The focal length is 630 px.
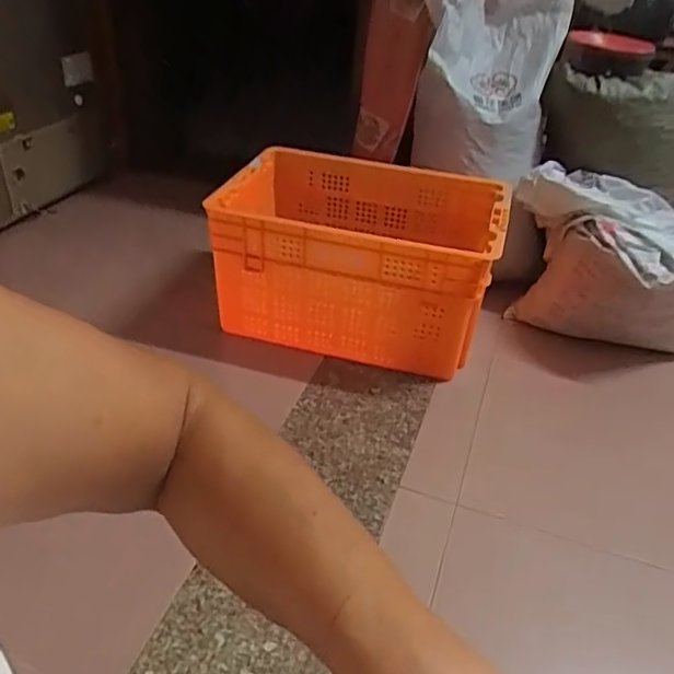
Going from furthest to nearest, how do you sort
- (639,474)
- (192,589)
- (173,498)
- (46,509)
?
(639,474) > (192,589) > (173,498) > (46,509)

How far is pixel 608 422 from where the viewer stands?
1557 millimetres

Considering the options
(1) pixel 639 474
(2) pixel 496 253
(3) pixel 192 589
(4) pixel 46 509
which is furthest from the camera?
(1) pixel 639 474

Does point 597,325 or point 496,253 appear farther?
point 597,325

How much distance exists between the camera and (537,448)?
1641mm

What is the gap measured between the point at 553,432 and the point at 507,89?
0.93 metres

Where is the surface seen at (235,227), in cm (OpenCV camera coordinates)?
(-20.0, -21.7, 123.6)

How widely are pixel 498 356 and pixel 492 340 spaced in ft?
0.14

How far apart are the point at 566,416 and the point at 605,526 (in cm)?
29.5

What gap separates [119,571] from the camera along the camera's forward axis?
0.58 meters

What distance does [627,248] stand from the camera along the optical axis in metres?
1.40

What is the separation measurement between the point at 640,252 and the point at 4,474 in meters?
1.43

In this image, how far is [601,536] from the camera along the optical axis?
159.2 cm

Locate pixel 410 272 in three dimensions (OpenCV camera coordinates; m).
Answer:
(0.145, -0.126, 1.228)

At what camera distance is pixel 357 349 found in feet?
4.54

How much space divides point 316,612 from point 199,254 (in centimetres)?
161.9

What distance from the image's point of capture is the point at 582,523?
160.5cm

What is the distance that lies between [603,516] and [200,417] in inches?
60.68

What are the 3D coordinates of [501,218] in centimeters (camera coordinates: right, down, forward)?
(38.4, -27.7, 145.8)

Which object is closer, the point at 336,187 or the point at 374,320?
the point at 374,320

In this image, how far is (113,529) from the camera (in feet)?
1.90

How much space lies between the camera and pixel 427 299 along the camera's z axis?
1259 mm

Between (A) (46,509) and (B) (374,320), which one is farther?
(B) (374,320)
